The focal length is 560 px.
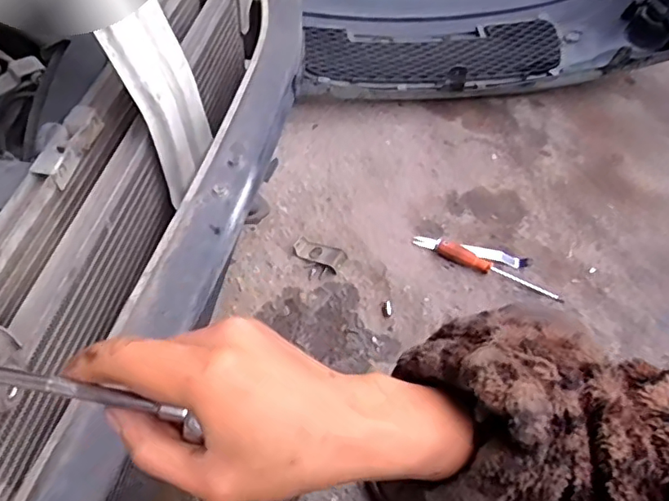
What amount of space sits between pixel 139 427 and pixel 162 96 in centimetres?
25.2

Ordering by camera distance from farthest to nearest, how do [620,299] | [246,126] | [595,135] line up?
[595,135] → [620,299] → [246,126]

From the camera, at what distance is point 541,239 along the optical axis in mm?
1172

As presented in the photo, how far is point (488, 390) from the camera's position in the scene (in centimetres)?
26.7

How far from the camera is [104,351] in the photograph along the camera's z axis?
0.237 m

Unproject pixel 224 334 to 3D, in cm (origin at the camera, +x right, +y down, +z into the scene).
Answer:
(-4.8, 3.7, 24.2)

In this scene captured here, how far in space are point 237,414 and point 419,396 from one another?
109 mm

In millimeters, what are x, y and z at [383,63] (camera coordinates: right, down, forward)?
(129, -499, 1491)

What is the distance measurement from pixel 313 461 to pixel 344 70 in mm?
1296

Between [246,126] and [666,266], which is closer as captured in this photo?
[246,126]

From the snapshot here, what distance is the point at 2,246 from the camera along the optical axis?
331 mm

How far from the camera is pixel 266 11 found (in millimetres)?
629

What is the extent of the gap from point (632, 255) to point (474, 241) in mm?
315

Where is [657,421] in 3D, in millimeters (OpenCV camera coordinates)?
(176, 94, 309)

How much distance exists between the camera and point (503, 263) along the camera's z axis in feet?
3.660

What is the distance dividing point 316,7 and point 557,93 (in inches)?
27.39

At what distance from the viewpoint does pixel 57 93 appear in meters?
0.442

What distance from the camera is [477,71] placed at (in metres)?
1.460

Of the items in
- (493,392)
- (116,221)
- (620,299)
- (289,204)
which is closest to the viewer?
(493,392)

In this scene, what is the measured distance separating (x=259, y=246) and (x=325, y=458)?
35.85 inches

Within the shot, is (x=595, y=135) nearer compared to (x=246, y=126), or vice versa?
(x=246, y=126)

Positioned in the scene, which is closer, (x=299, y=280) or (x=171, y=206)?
(x=171, y=206)

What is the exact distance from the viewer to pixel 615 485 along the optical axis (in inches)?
10.80
